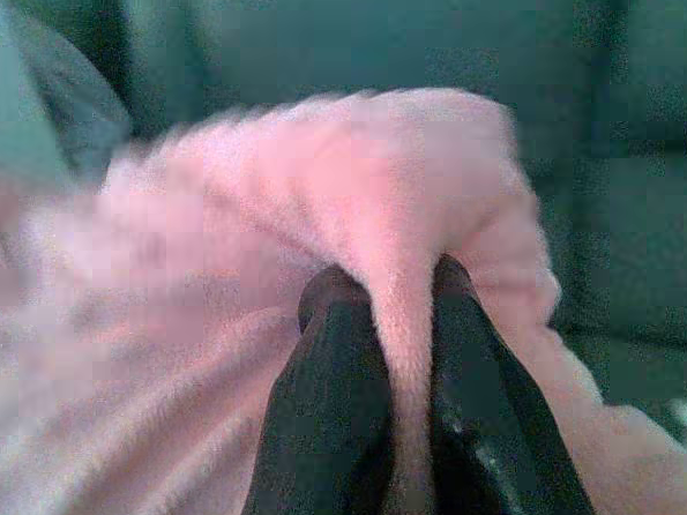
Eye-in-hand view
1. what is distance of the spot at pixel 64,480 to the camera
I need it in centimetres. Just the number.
8.2
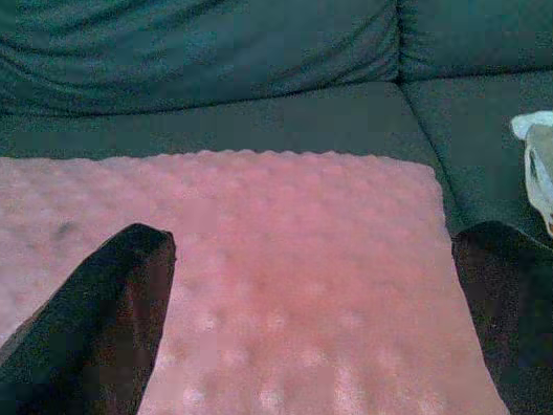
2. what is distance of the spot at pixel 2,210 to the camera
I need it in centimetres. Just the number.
19.9
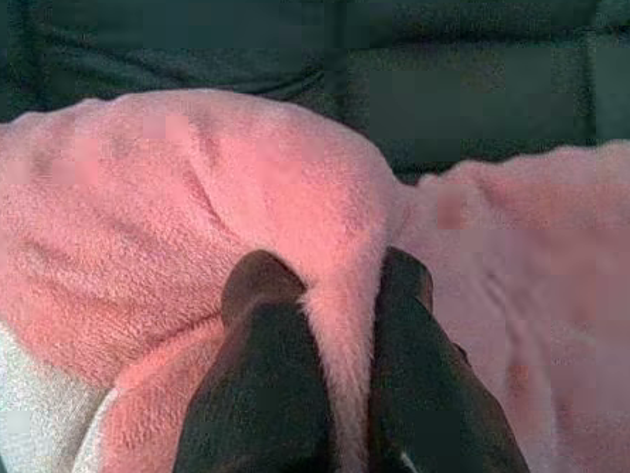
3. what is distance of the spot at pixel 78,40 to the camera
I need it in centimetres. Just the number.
88.2
